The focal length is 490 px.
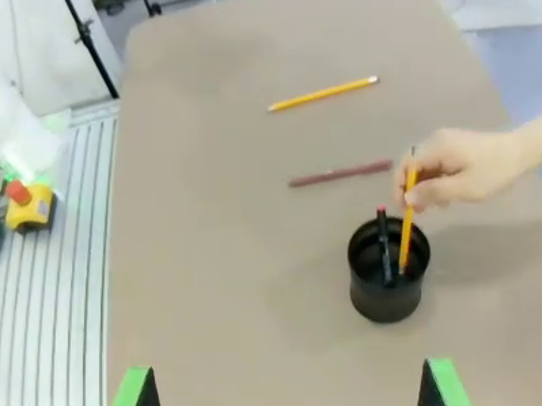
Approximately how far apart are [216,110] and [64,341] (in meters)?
0.448

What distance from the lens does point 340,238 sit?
605mm

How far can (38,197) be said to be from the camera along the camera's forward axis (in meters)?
0.859

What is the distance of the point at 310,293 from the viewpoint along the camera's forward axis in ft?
1.870

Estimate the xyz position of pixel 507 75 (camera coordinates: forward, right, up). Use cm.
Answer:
(200.8, 106.0, 59.0)

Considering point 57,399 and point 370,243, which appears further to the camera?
point 57,399

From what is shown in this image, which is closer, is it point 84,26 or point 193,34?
point 193,34

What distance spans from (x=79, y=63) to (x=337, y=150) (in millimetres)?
1809

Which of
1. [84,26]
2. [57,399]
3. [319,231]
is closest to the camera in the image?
[319,231]

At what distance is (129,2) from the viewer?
2.900 m

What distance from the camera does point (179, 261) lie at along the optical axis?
0.628 metres

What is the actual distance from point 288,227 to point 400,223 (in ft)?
0.553

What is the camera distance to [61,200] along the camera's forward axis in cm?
91.4

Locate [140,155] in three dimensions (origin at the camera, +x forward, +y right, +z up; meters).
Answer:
(0.747, -0.202, 0.075)

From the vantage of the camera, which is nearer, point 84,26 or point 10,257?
point 10,257

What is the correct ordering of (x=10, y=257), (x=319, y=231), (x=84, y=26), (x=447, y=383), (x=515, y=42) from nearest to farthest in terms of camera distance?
(x=447, y=383)
(x=319, y=231)
(x=10, y=257)
(x=84, y=26)
(x=515, y=42)

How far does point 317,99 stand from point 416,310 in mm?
364

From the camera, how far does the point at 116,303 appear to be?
0.608m

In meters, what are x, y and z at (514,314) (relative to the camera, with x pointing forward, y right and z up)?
(0.507, 0.278, -0.124)

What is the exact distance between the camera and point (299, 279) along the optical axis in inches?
23.01

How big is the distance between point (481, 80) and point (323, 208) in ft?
1.124

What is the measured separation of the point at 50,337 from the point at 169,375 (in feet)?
1.052

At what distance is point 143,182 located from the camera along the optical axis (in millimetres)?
714
